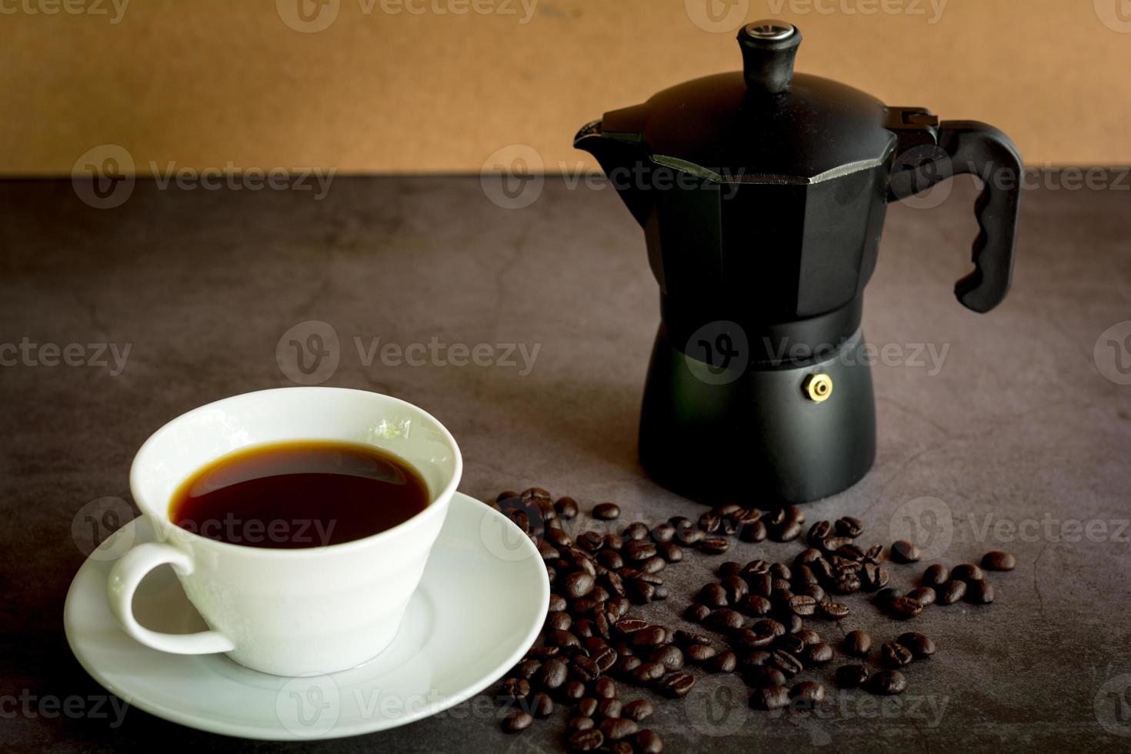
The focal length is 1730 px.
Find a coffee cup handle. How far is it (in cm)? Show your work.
Pixel: (130, 583)
Endpoints: (123, 556), (196, 653)
Span in pixels = sqrt((196 - 123)^2 + (653 - 556)^2) = 121 px
Real span ≈ 3.6 cm
Depth = focal length * real span / span in pixels = 1730 * 3.6 / 121 = 51.5 cm
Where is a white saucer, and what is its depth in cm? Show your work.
Pixel: (358, 700)
Endpoints: (87, 669), (545, 612)
Span in pixels = sqrt((545 - 87)^2 + (669 - 612)^2) = 462 px
Real span ≈ 14.6 cm
Depth = focal length * real span / span in pixels = 1730 * 14.6 / 462 = 54.7 cm
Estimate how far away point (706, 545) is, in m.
0.655
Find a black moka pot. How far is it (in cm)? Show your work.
Pixel: (779, 262)
Endpoints: (731, 500), (799, 31)
Span in pixels = sqrt((799 - 731)^2 + (500 - 31)^2) = 474 px
Real span ≈ 17.3 cm
Depth = focal length * real span / span in pixels = 1730 * 17.3 / 474 = 63.1 cm
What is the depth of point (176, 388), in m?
0.778
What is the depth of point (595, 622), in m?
0.608
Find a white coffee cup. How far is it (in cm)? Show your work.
Pixel: (288, 581)
Endpoints: (122, 622), (458, 449)
Span in pixels = sqrt((458 - 122)^2 + (622 - 449)^2) = 378 px
Real span ≈ 11.7 cm
Depth = focal length * real span / span in pixels = 1730 * 11.7 / 378 = 53.5 cm
